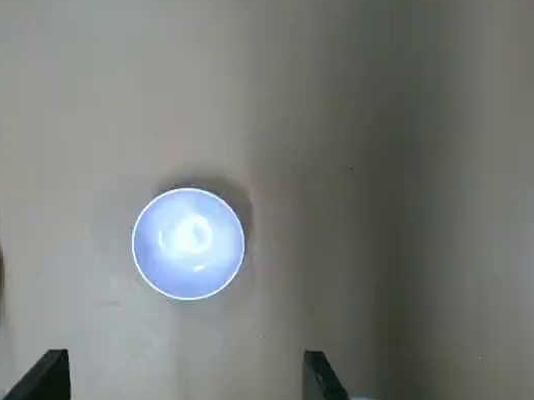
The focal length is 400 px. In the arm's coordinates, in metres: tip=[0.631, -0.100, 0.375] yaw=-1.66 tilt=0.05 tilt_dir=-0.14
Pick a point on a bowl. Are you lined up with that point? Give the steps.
Bowl: at (188, 233)
Where the gripper would land: (207, 244)
Offset right in the picture ≈ -0.024 m
Offset up in the picture ≈ 0.015 m
Picture right, in the arm's axes = (cos(yaw), sin(yaw)) = (cos(-1.66), sin(-1.66)) = (-0.089, -0.996)
Picture up, in the arm's axes = (-sin(yaw), cos(yaw)) = (0.996, -0.089)
Move = offset right · picture right + offset up · picture up = -0.024 · (-0.089, -0.996) + 0.015 · (0.996, -0.089) = (0.017, 0.023) m
Goal = tip + move = (0.631, -0.100) + (0.017, 0.023) = (0.648, -0.077) m
Length of the move = √(0.017² + 0.023²) = 0.029 m
Lined up (within 0.02 m)? 0.029 ≥ 0.02, so no
